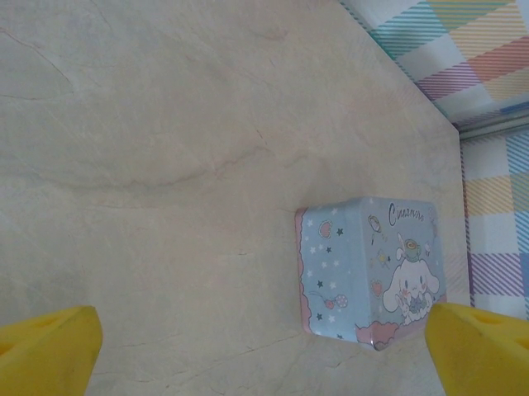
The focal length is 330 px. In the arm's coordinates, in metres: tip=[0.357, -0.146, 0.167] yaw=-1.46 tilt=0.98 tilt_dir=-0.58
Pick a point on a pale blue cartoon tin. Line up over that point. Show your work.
Pale blue cartoon tin: at (369, 256)
Where the gripper would land: (94, 298)
Gap right in the picture ≈ 0.187 m
Gap up in the picture ≈ 0.029 m
Picture right, in the arm's axes = (cos(yaw), sin(yaw)) = (cos(-1.46), sin(-1.46)) = (0.111, -0.994)
Picture up, in the arm's axes = (-sin(yaw), cos(yaw)) = (0.994, 0.111)
Move = gap right × picture right + gap up × picture up = 0.187 × (0.111, -0.994) + 0.029 × (0.994, 0.111) = (0.050, -0.183) m
New position = tip + move = (0.357, -0.146) + (0.050, -0.183) = (0.407, -0.329) m
Distance to move = √(0.050² + (-0.183)²) = 0.190 m
Lined up before moving (within 0.02 m)? 0.190 ≥ 0.02, so no
